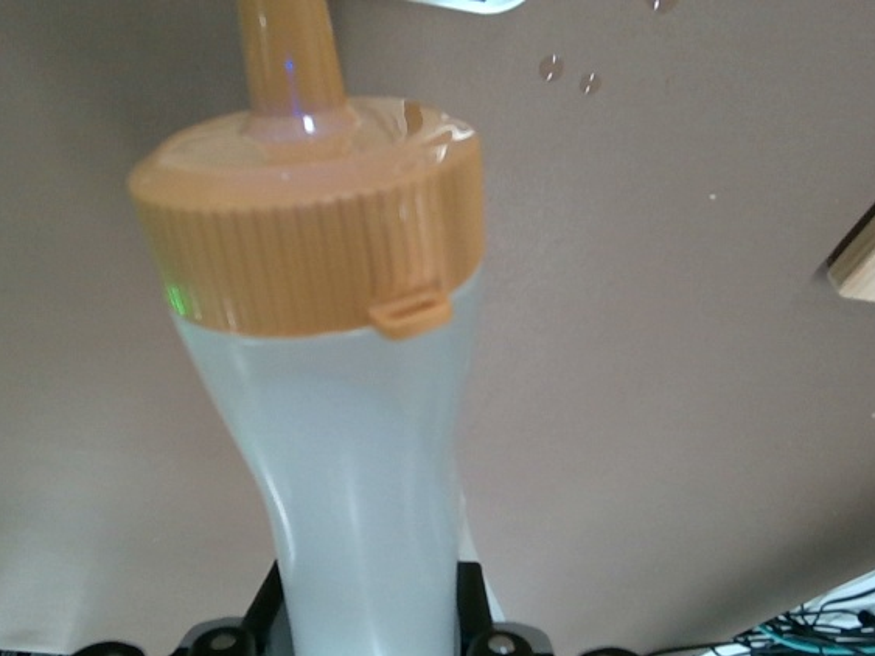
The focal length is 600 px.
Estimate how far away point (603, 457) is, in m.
0.450
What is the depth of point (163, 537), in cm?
60.2
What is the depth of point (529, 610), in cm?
73.9
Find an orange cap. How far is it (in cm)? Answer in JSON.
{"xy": [317, 210], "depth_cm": 11.0}
